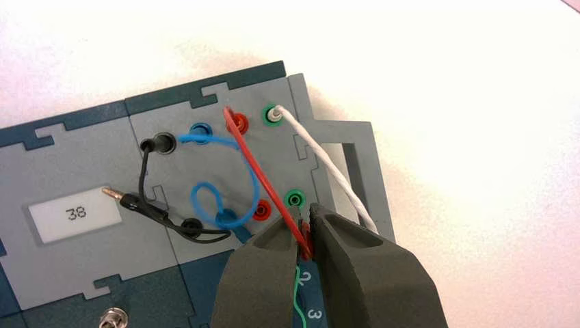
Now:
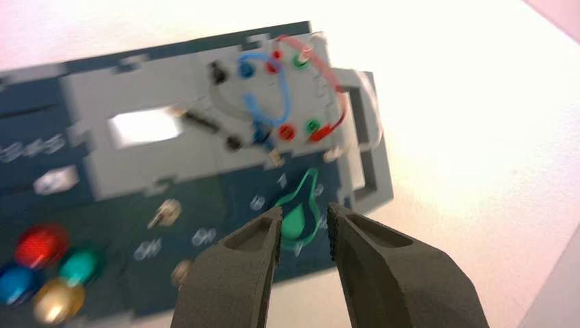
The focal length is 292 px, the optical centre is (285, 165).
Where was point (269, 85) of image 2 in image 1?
[232, 150]
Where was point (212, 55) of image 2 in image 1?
[153, 116]
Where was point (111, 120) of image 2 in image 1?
[28, 210]
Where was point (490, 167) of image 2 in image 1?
[518, 204]
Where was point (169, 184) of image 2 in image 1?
[113, 283]
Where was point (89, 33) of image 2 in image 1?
[17, 76]
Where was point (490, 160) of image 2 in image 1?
[518, 195]
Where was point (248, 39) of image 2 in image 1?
[200, 91]
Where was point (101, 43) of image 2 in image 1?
[33, 87]
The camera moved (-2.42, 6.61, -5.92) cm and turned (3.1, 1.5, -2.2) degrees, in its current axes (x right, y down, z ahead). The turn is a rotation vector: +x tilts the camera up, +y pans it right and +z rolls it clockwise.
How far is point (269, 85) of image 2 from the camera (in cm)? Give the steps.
In image 1: (232, 150)
Lens distortion: small
With the camera's turn undone = (232, 150) rotated by (-3.1, -1.5, 2.2) degrees = (224, 164)
Disparity in y = 164 - 85 = 79 px
Pixels from centre = 164 - 165 = -1 px
Depth = (focal length * move down - pixels from centre * move ahead) / disparity = (292 * 6.61 - (-1) * (-5.92)) / 79 = (1930.12 - 5.92) / 79 = 1924.2 / 79 = 24.4 cm
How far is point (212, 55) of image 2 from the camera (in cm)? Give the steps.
In image 1: (153, 116)
Lens distortion: small
With the camera's turn undone = (153, 116) rotated by (-3.1, -1.5, 2.2) degrees = (146, 126)
Disparity in y = 126 - 55 = 71 px
Pixels from centre = 126 - 165 = -39 px
Depth = (focal length * move down - pixels from centre * move ahead) / disparity = (292 * 6.61 - (-39) * (-5.92)) / 71 = (1930.12 - 230.88) / 71 = 1699.24 / 71 = 23.9 cm
